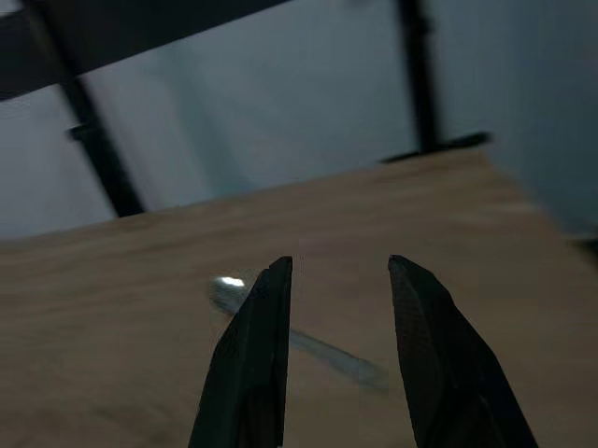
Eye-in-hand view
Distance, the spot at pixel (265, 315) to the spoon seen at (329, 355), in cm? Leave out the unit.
17.7
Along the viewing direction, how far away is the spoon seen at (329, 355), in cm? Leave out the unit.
23.8
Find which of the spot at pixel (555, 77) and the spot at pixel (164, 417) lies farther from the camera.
spot at pixel (555, 77)
